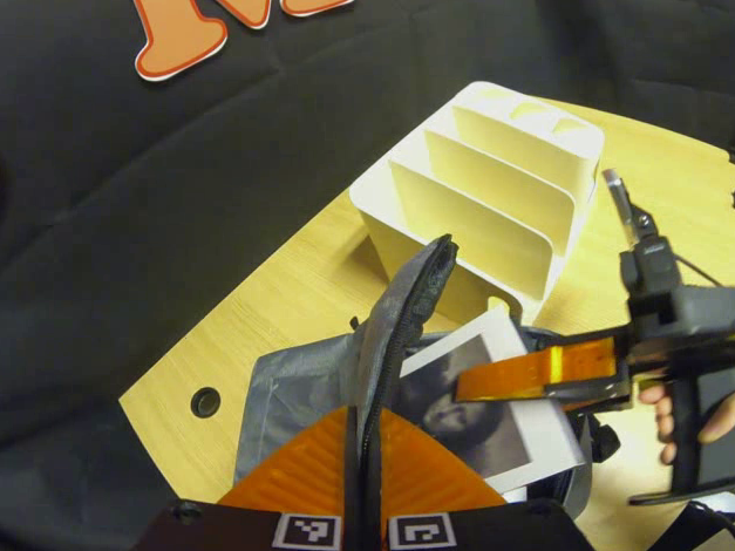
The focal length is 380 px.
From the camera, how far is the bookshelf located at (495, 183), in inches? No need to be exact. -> approximately 19 in
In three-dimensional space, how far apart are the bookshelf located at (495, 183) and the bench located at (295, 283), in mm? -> approximately 376 mm
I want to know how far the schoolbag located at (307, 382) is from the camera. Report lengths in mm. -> approximately 461 mm
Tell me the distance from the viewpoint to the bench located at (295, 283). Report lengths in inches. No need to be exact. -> approximately 25 in
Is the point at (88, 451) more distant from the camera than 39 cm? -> yes
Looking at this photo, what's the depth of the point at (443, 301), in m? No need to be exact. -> approximately 0.47 m
